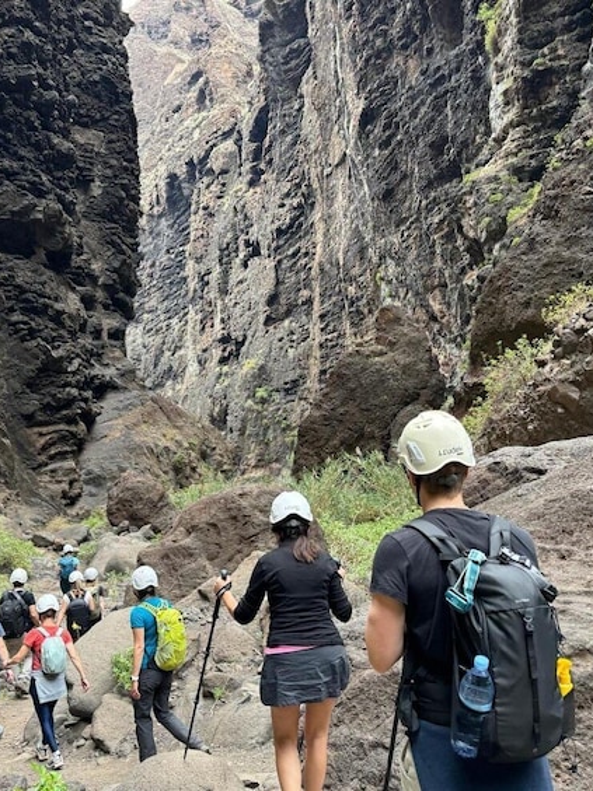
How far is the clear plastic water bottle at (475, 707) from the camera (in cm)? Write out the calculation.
Edges: (482, 655), (465, 759)
Real span ≈ 26.9 cm
Span in pixels = √((482 - 465)² + (759 - 655)²) = 105 px
Focal length ≈ 720 px
Depth = focal length · real span / span in pixels = 720 · 26.9 / 105 = 184.5 cm
